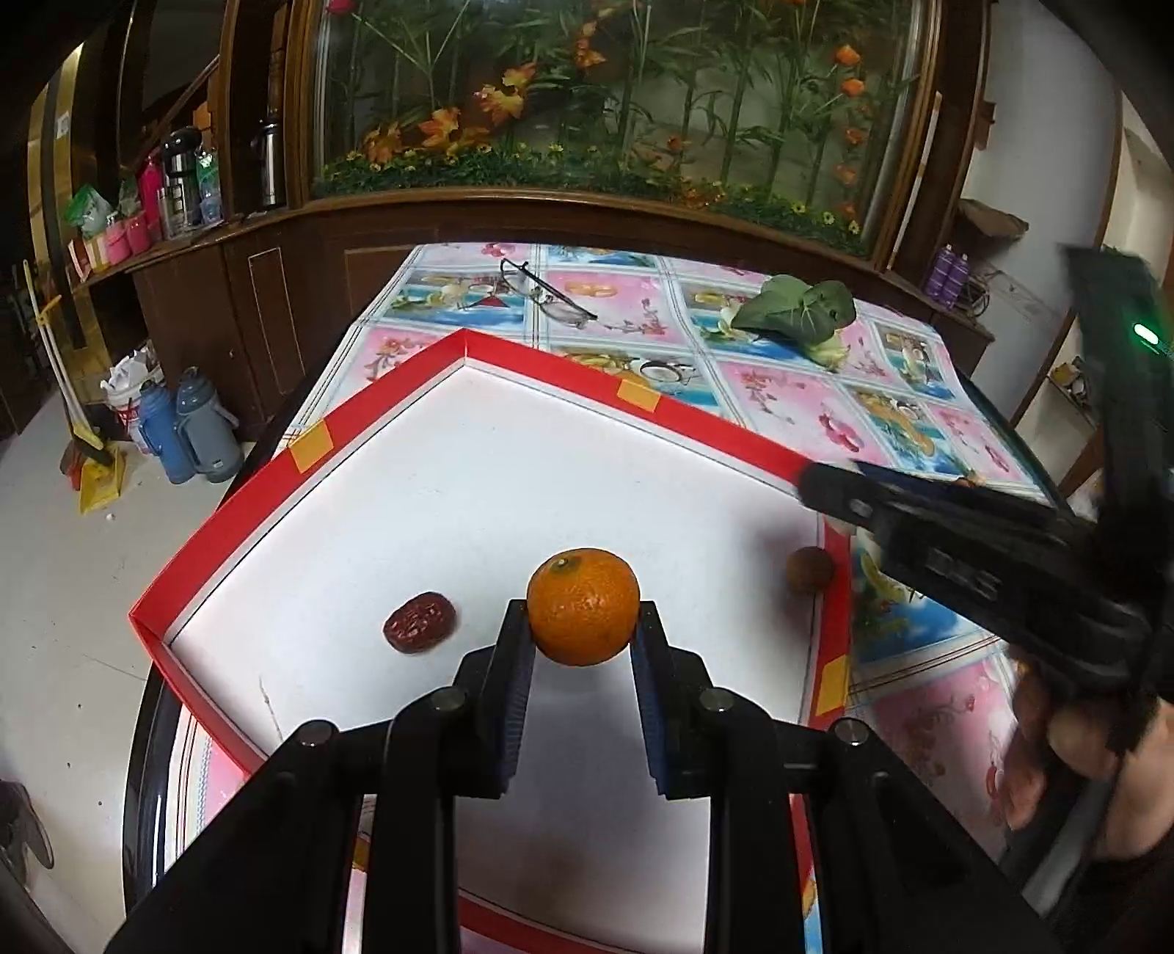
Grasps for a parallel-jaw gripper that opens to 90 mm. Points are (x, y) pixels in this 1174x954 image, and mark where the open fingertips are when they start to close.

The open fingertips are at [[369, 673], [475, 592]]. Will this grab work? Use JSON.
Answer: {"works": true}

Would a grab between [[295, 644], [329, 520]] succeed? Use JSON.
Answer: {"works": false, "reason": "misses"}

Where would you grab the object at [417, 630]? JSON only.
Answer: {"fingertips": [[395, 595], [454, 669]]}

